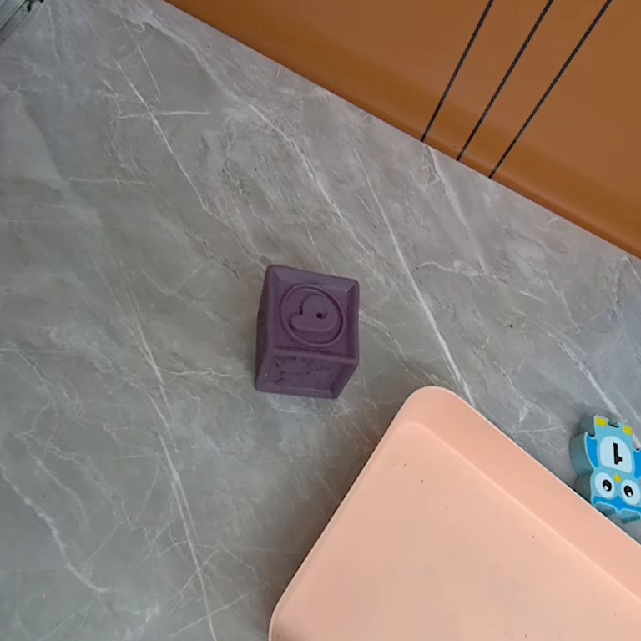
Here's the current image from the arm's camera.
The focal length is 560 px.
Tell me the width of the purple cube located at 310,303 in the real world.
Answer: 0.058 m
